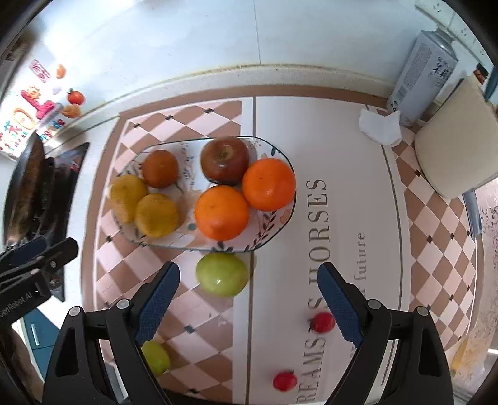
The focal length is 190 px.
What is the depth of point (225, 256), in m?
0.204
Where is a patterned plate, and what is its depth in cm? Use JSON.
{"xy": [282, 224], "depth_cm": 21.8}
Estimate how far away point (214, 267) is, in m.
0.194
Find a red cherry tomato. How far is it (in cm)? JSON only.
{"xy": [322, 321], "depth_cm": 18.7}
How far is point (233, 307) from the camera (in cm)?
22.5
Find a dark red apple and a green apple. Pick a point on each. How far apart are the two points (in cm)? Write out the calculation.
Dark red apple: pixel (224, 159), depth ≈ 21.0 cm
Green apple: pixel (222, 273), depth ≈ 19.1 cm
Gap in the image plane ≈ 12.3 cm
Depth gap = 21.0 - 19.1 = 1.9 cm
Total distance = √(gap in the image plane² + depth gap²) = √(12.3² + 1.9²) = 12.4 cm
